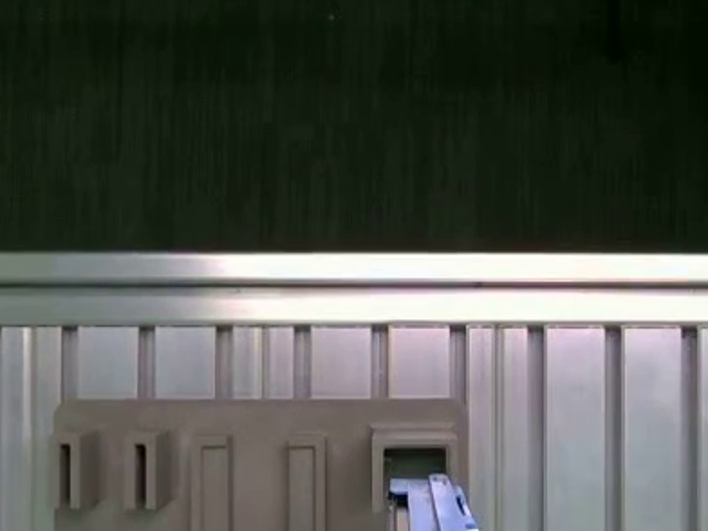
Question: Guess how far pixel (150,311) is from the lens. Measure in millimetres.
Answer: ~370 mm.

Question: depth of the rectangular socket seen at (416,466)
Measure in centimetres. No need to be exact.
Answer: ~34 cm.

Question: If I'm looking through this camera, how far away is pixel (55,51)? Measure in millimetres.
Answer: ~1263 mm.

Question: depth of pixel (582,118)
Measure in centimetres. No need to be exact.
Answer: ~121 cm.

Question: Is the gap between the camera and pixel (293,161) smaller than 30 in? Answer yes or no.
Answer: No.

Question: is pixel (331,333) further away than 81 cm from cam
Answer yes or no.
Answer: No.

